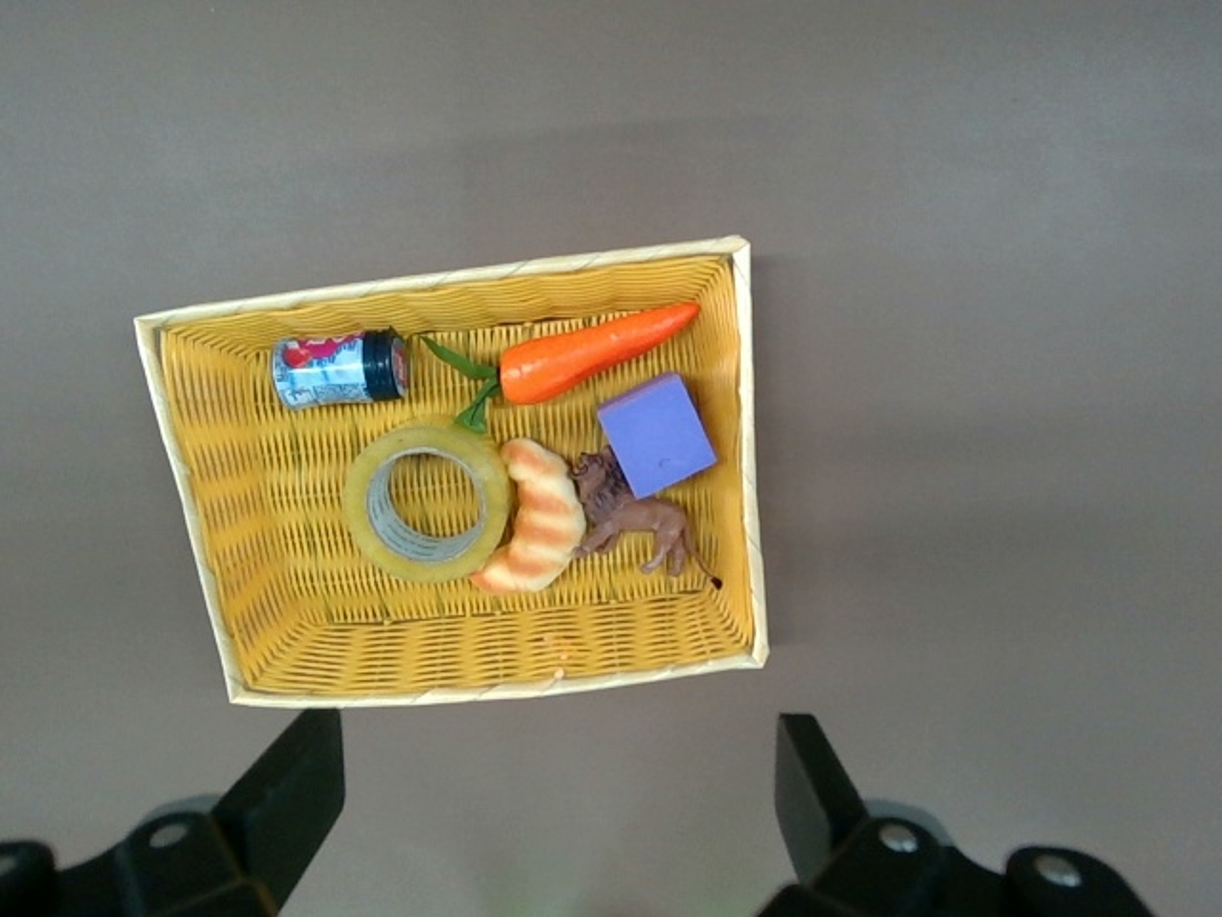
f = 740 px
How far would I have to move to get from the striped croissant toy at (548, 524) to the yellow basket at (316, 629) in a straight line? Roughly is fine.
About 21 centimeters
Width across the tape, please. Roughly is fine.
About 11 centimeters
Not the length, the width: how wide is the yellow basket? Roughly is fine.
About 38 centimeters
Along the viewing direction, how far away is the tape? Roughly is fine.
About 52 centimeters
